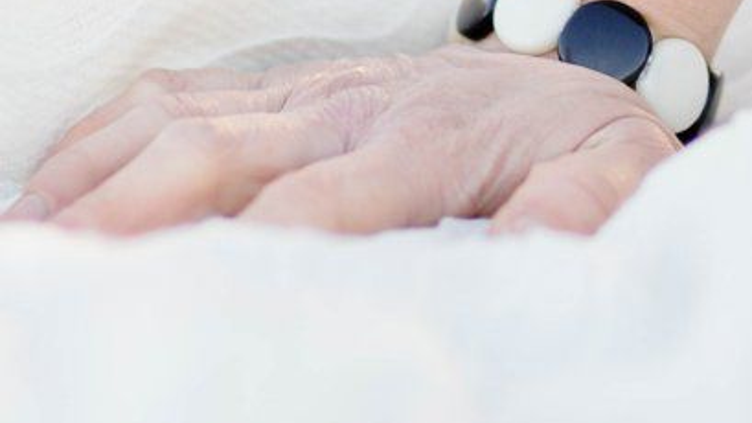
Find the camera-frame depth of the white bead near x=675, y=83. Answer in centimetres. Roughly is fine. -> 77 cm
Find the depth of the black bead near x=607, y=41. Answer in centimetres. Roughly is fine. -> 77 cm
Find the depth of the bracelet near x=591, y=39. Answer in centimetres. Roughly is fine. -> 77 cm
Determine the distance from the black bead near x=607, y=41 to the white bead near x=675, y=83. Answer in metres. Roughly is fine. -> 0.02 m
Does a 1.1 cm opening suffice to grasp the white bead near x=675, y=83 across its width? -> no
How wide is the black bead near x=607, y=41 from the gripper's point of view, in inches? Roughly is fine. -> 1 in
